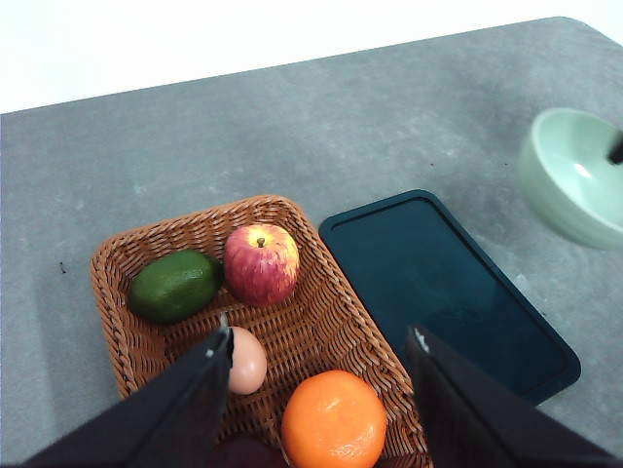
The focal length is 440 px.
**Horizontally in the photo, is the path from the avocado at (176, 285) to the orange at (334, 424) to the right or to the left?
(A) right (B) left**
A

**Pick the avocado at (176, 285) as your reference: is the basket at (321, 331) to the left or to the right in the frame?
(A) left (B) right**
B

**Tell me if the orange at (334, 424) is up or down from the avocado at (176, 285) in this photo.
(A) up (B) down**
B

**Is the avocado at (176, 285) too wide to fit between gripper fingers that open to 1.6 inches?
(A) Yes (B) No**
A

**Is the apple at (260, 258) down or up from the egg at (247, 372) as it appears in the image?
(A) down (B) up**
B

